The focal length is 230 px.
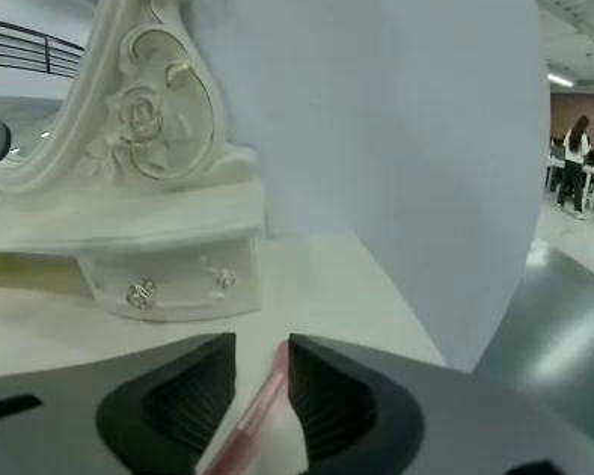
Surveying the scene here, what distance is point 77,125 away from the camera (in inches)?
6.79

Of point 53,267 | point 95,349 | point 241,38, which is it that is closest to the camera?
point 95,349

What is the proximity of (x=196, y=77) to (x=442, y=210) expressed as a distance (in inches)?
13.30

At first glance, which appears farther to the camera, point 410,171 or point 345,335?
point 410,171

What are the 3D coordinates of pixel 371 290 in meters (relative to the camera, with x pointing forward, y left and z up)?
(0.213, -0.071, -0.050)

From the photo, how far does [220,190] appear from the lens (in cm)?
22.4

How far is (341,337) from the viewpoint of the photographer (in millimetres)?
173

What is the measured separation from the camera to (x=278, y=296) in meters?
0.207

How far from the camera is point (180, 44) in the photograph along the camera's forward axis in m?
0.158

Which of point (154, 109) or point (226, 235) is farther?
point (154, 109)

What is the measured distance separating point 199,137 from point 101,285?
0.173m

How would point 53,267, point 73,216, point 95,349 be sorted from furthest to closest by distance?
point 53,267, point 73,216, point 95,349

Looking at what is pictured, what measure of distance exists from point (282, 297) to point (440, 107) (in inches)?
11.14

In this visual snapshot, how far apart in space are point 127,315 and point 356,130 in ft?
1.004

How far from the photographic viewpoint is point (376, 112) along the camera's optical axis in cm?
22.9

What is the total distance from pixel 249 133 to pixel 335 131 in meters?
0.094

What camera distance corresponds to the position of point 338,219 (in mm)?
279

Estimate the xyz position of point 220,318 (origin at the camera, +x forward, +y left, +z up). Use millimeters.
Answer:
(186, 65, -72)

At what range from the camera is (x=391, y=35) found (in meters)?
0.193

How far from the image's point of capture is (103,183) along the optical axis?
8.36 inches

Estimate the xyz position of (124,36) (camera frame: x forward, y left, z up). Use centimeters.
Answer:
(14.2, 17.3, 21.0)

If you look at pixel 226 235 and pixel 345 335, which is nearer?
pixel 226 235

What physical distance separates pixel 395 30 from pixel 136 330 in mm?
409
